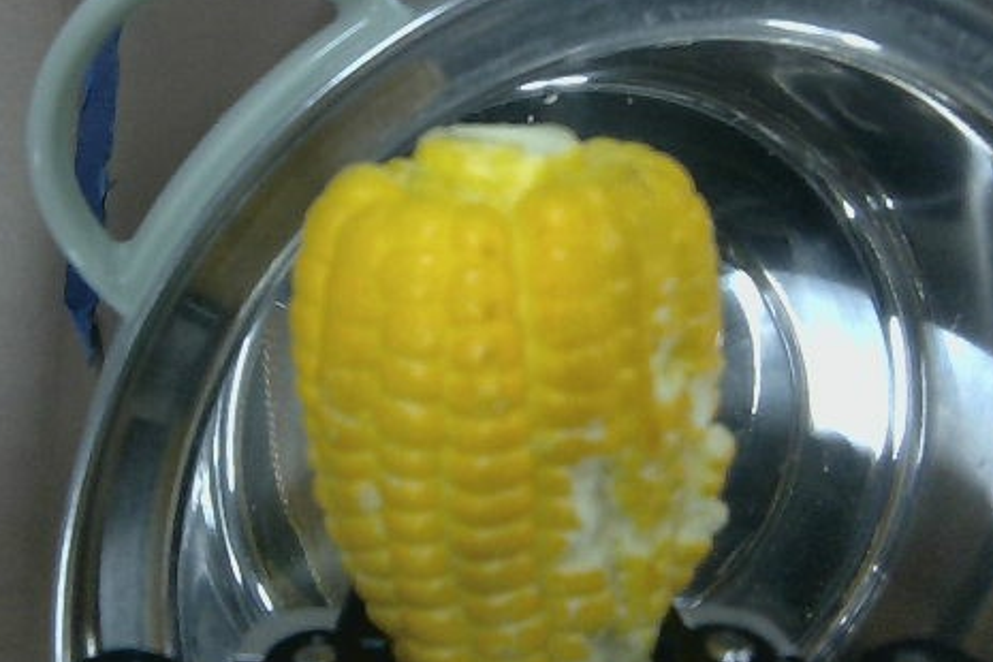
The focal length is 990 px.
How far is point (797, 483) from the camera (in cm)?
27.0
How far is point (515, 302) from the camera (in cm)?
11.7
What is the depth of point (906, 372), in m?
0.257
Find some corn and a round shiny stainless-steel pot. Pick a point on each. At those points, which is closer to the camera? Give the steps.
Corn: at (507, 289), depth ≈ 11.7 cm
Round shiny stainless-steel pot: at (876, 114), depth ≈ 21.1 cm
Depths: 11.7 < 21.1
Closer to the camera: corn
